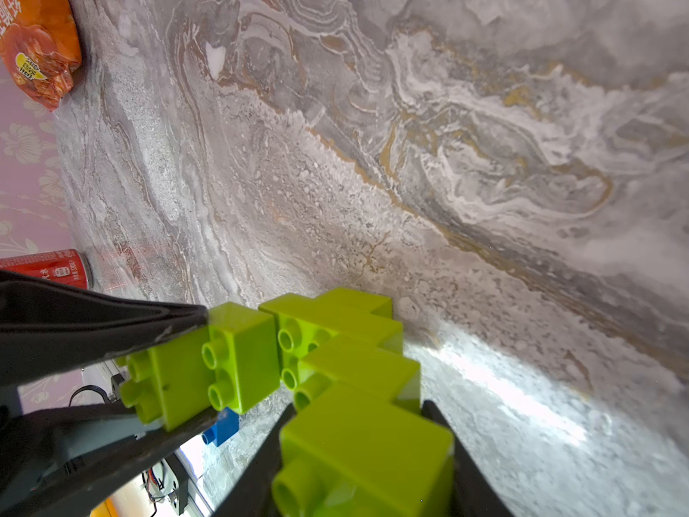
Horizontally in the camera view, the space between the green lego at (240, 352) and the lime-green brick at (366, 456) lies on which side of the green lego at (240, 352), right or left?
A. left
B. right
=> B
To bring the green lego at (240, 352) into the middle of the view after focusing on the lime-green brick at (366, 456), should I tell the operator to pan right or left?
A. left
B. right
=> A
